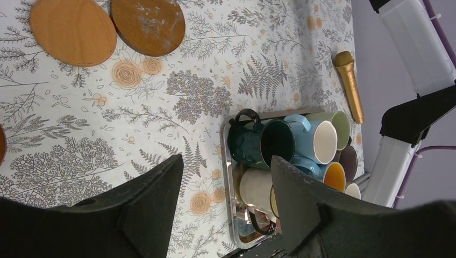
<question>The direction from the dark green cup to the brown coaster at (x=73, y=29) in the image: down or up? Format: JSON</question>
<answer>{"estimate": "up"}</answer>
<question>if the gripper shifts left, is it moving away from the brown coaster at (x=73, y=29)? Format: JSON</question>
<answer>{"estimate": false}</answer>
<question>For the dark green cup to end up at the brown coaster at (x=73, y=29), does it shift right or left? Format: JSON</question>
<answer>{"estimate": "left"}</answer>
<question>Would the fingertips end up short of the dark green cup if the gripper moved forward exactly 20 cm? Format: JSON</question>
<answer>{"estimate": false}</answer>
